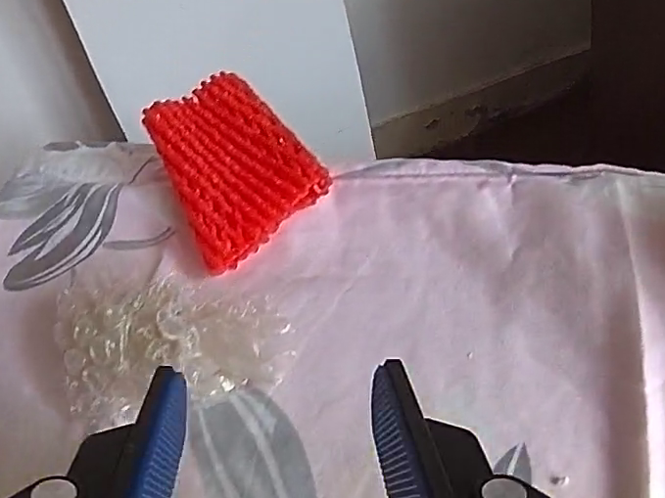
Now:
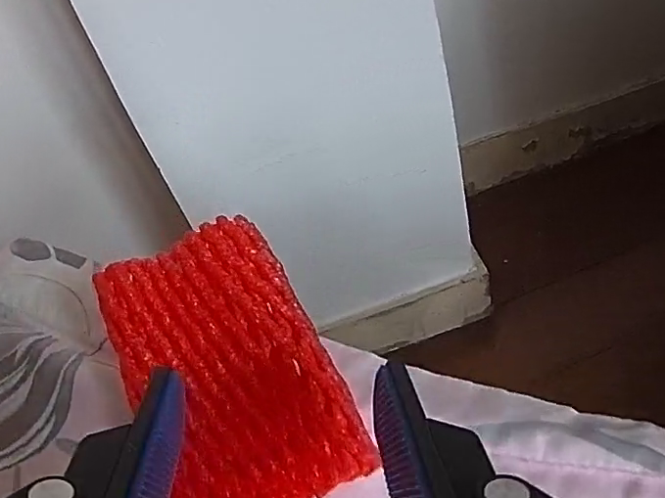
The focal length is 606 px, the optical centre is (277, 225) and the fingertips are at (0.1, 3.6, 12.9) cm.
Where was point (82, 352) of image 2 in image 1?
[122, 182]
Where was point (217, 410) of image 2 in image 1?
[232, 184]
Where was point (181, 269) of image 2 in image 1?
[203, 104]
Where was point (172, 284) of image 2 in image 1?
[198, 114]
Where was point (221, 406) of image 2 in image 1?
[236, 183]
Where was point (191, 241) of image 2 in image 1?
[206, 87]
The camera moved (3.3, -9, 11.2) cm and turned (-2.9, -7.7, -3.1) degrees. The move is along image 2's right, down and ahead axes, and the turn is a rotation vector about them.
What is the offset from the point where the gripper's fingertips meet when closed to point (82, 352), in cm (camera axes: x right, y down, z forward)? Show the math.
Same point in image 1: (122, 182)
Lens distortion: small
Without the rotation = (122, 182) rotated by (2.9, 7.7, 3.1) degrees = (209, 146)
Parallax in y = 146 - 352 = -206 px
Pixels from centre = 146 - 225 = -79 px
Depth = (focal length * move down - pixels from centre * move ahead) / parallax = (606 * (-9) - (-79) * 11.2) / (-206) = (-5454 - (-884.8)) / (-206) = -4569.2 / (-206) = 22.2 cm
Right of the camera: about -7.5 cm
Down from the camera: about 4.9 cm
From the fingertips = (right, down, depth) - fingertips = (-7.5, 4.9, 22.2) - (0.1, 3.6, 12.9) = (-7.6, 1.3, 9.3) cm
Would closing now pinch that exact spot? no
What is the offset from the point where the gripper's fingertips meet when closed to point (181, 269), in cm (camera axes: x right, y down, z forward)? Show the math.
Same point in image 1: (203, 104)
Lens distortion: small
Without the rotation = (203, 104) rotated by (2.9, 7.7, 3.1) degrees = (292, 71)
Parallax in y = 71 - 269 = -198 px
Pixels from centre = 71 - 225 = -154 px
Depth = (focal length * move down - pixels from centre * move ahead) / parallax = (606 * (-9) - (-154) * 11.2) / (-198) = (-5454 - (-1724.8)) / (-198) = -3729.2 / (-198) = 18.8 cm
Right of the camera = (x - centre x) * depth / focal length = (181 - 277) * 18.8 / 606 = -3.0 cm
Down from the camera = (y - centre y) * depth / focal length = (269 - 225) * 18.8 / 606 = 1.4 cm
From the fingertips = (right, down, depth) - fingertips = (-3.0, 1.4, 18.8) - (0.1, 3.6, 12.9) = (-3.1, -2.2, 5.9) cm
Would closing now pinch that exact spot? no
